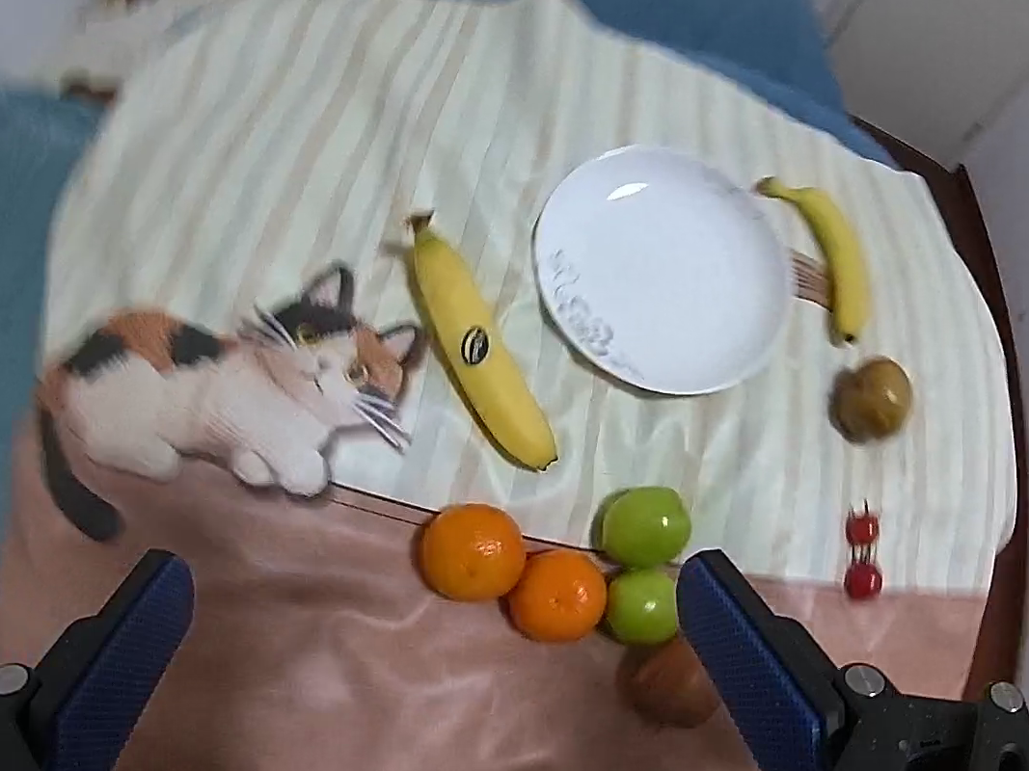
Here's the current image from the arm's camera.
Of the white plate at (661, 267) and the orange at (473, 545), the smaller one in real life is the orange.
The horizontal direction the orange at (473, 545) must move in the image to reach the white plate at (661, 267) is right.
The horizontal direction the apple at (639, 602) must move in the image to reach the orange at (473, 545) is left.
The apple is the target; the vertical direction the white plate at (661, 267) needs to travel in the image is down.
Toward the orange at (473, 545), the white plate at (661, 267) must move in the image in this vertical direction: down.
